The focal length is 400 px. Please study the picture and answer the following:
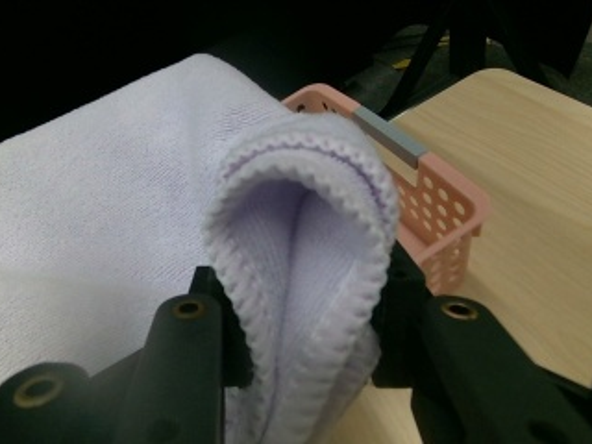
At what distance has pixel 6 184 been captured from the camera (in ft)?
0.545

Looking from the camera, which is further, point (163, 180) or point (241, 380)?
point (163, 180)

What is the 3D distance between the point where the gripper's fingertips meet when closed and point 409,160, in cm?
20.8

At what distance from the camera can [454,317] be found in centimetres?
7.4

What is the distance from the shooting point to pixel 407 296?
0.082 metres

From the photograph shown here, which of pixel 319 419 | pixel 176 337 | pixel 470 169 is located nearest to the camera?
pixel 176 337

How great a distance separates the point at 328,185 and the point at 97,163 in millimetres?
142

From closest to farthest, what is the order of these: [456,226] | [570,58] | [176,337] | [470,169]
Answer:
[176,337] < [456,226] < [470,169] < [570,58]

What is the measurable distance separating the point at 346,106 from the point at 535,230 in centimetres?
17.6

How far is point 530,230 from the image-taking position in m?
0.321

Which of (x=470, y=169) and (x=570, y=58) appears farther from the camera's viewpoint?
(x=570, y=58)

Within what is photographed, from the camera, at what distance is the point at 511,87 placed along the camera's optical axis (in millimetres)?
422

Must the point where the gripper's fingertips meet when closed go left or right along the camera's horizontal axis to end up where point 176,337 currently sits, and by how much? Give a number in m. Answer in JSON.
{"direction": "left", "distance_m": 0.019}

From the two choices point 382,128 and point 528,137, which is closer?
point 382,128

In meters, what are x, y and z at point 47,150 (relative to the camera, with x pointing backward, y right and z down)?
(-0.176, -0.115, -0.033)

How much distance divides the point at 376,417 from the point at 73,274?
21.1 centimetres

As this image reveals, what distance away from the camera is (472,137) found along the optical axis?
39.5cm

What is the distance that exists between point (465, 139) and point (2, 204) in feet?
1.238

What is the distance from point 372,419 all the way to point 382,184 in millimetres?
237

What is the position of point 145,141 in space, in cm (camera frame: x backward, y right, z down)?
(-17.9, -6.9, -3.7)

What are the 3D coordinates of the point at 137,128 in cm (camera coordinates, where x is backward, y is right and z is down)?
(-18.2, -7.4, -4.4)

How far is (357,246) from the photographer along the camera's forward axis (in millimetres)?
78

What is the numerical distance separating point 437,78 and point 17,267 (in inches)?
59.78

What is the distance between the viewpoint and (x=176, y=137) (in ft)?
0.582

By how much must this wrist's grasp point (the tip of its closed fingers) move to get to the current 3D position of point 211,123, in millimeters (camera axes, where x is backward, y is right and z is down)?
(-55, -36, -48)

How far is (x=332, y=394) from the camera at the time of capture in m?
0.087

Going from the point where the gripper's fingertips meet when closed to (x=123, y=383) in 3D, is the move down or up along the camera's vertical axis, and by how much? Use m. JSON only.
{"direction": "down", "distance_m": 0.020}
